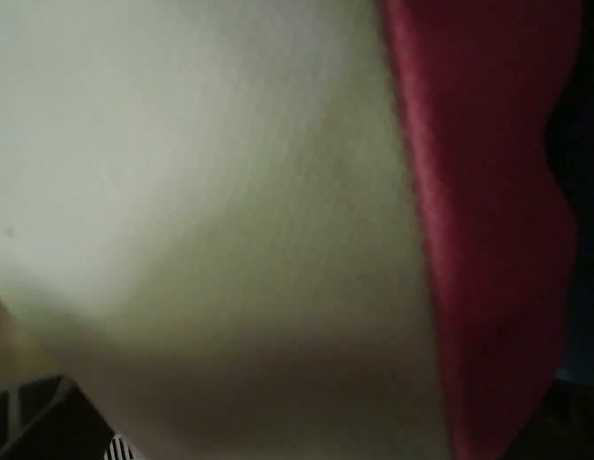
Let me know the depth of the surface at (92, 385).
Approx. 61 millimetres
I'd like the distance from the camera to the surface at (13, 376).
Approx. 2045 millimetres
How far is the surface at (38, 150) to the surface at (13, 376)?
Approx. 2575 millimetres
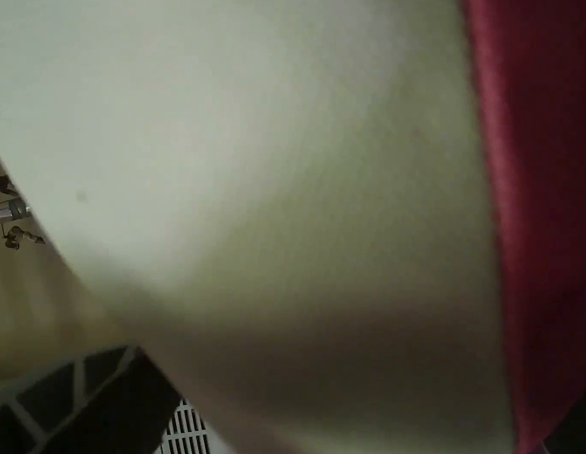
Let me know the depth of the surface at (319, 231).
Approx. 48 millimetres
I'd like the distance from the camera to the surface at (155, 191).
Approx. 53 millimetres
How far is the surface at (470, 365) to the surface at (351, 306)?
Approx. 18 millimetres
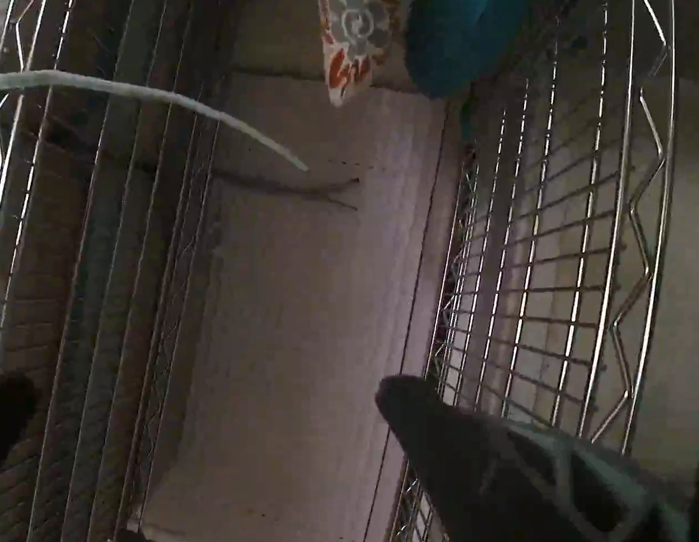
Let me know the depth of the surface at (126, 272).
Approx. 551 millimetres
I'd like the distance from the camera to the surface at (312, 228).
Approx. 876 millimetres
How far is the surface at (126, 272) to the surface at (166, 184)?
Approx. 136 millimetres
